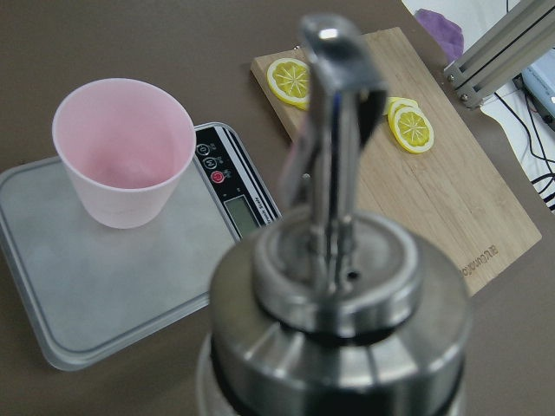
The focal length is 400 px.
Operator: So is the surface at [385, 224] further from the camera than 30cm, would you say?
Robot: nope
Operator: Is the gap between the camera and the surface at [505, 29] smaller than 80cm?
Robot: yep
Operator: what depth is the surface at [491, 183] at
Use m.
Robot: 0.490m.
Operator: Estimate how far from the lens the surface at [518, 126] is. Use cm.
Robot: 74.7cm or so.
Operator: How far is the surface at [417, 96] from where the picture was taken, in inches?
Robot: It's 19.7in away.
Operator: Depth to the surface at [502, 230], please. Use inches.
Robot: It's 18.3in away.
